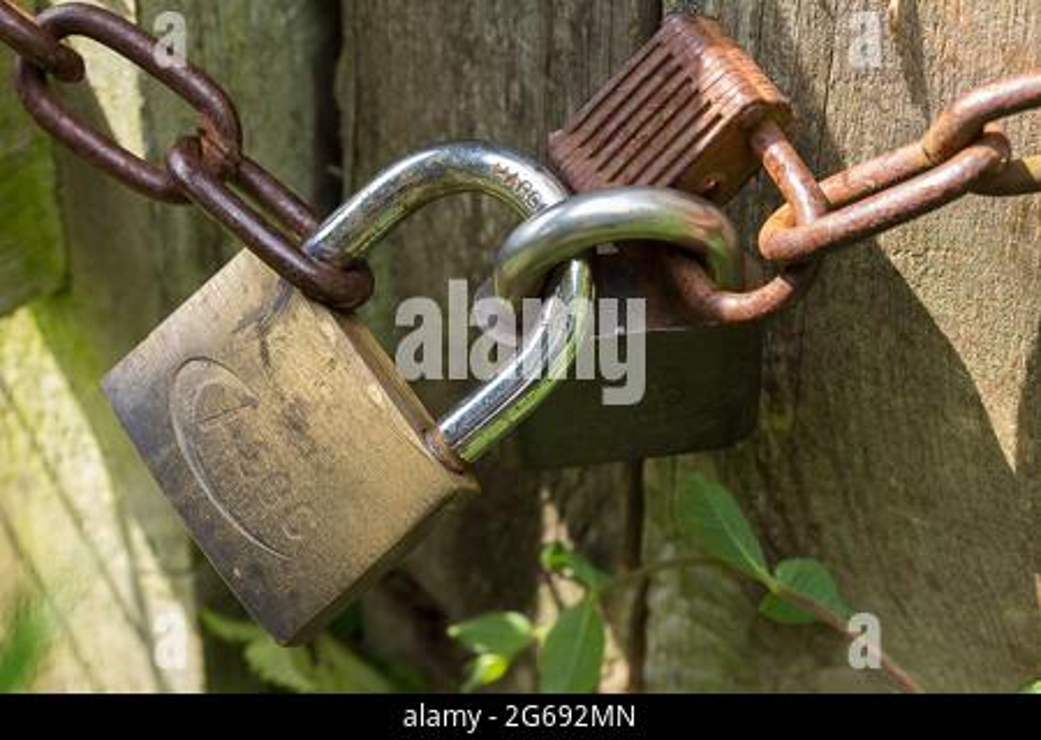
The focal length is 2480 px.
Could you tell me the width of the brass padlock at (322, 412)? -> Best guess: 0.050 meters.
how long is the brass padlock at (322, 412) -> Around 0.079 meters, longest side.
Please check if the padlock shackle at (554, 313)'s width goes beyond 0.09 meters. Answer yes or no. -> no
